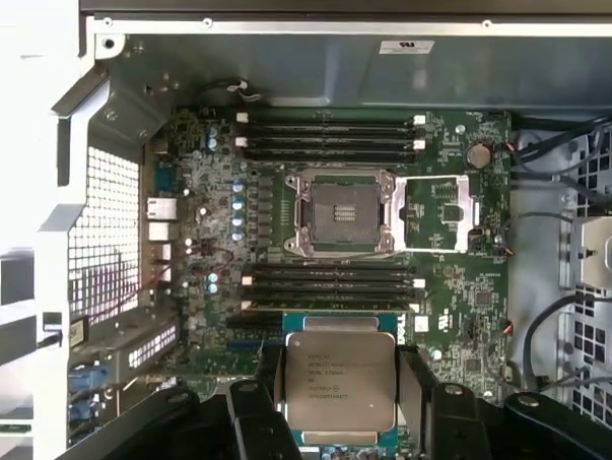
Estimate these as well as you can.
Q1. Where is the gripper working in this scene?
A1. Inside an open computer case

Q2. How much distance separates the camera from the point at (403, 188), in meters? Reply in plain English.
A2. The point at (403, 188) sits 0.336 m from the camera.

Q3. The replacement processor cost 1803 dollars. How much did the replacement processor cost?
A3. The replacement processor cost 1803 dollars.

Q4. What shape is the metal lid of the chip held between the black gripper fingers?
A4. It is roughly square with rounded corners.

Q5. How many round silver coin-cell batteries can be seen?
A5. Just one

Q6. what depth is the cpu located at (339, 385) at
(Unit: meters) Reply in plain English.
A6. From where the picture was taken, the cpu located at (339, 385) is about 0.155 m away.

